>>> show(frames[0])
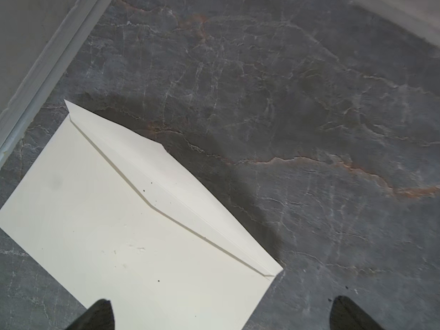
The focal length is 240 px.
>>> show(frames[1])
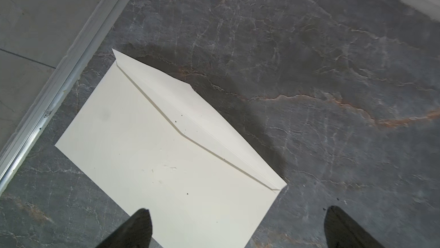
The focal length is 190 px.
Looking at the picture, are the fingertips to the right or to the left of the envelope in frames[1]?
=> right
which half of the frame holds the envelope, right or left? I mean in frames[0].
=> left
